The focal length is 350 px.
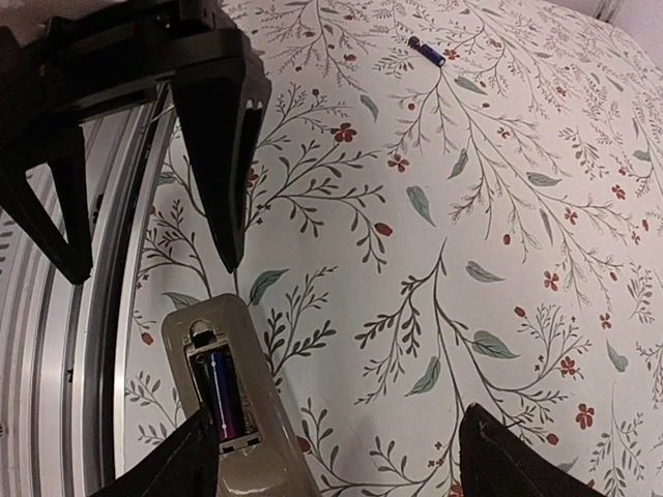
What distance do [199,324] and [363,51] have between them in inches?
10.80

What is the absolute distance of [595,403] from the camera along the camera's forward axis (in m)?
0.168

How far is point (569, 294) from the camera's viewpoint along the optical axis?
200 mm

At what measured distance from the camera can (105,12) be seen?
76mm

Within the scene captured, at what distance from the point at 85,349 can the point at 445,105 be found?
1.047 ft

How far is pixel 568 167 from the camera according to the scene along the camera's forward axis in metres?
0.248

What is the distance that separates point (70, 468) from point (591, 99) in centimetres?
55.6

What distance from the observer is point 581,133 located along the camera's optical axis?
0.269 metres

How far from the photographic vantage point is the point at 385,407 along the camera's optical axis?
0.171 meters

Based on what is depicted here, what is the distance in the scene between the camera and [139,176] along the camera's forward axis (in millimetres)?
232

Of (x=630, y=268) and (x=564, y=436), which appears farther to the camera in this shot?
(x=630, y=268)

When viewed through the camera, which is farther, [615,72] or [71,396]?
[615,72]

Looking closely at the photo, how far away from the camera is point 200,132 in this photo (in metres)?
0.098

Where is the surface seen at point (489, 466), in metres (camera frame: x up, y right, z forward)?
(-0.053, 0.038, 0.068)

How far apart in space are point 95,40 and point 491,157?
25.6 centimetres

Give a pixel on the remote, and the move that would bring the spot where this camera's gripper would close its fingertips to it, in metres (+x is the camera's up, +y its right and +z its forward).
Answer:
[223,415], offset (-0.027, -0.053, 0.055)

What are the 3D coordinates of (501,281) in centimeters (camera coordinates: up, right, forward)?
(-2.2, 10.5, 20.3)

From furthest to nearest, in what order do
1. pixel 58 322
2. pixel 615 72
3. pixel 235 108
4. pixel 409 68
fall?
pixel 615 72 → pixel 409 68 → pixel 58 322 → pixel 235 108
